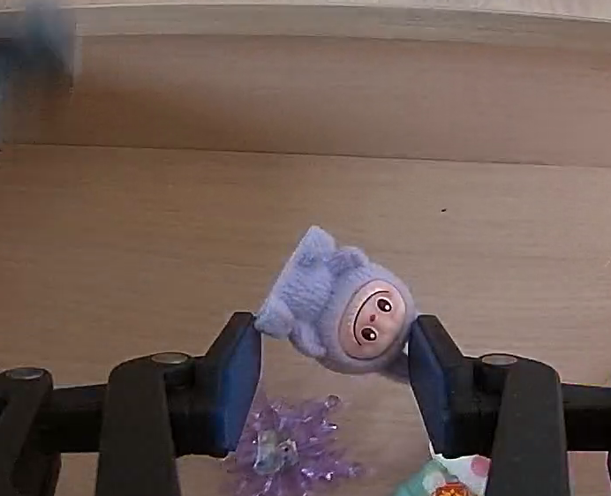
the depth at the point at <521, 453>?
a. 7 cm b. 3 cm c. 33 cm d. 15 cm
a
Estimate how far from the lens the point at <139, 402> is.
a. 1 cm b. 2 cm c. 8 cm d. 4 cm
c
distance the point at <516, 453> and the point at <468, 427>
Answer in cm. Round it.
2 cm
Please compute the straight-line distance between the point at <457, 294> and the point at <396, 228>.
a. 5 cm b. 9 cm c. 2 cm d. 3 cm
a
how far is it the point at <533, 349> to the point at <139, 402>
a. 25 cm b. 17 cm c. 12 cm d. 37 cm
a
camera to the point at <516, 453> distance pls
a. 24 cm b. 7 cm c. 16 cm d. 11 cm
b
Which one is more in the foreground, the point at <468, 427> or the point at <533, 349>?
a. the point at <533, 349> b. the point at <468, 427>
b
